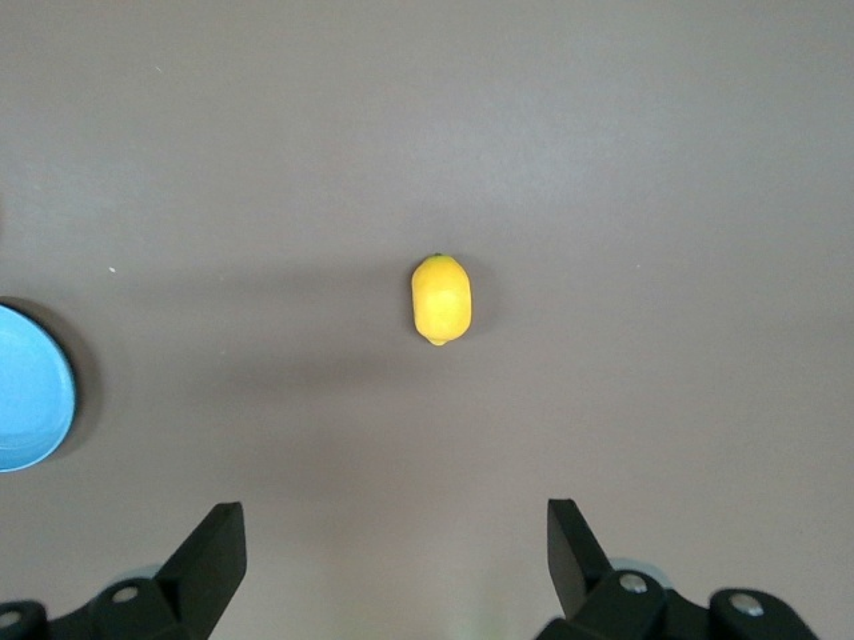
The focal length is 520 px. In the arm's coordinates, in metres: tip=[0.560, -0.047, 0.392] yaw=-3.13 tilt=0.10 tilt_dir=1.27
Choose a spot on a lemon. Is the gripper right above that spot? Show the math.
Lemon: at (442, 299)
Where the gripper would land: (426, 309)
Error right in the picture ≈ 0.016 m
Error up in the picture ≈ 0.011 m
Picture right, in the arm's axes = (cos(yaw), sin(yaw)) = (cos(-3.13), sin(-3.13)) = (-1.000, -0.012)
Picture up, in the arm's axes = (-sin(yaw), cos(yaw)) = (0.012, -1.000)
Move = error right × picture right + error up × picture up = 0.016 × (-1.000, -0.012) + 0.011 × (0.012, -1.000) = (-0.016, -0.011) m
Target = tip + move = (0.560, -0.047) + (-0.016, -0.011) = (0.544, -0.058) m
Distance to move = √((-0.016)² + (-0.011)²) = 0.019 m
Lined up (within 0.02 m)? 0.019 < 0.02, so yes
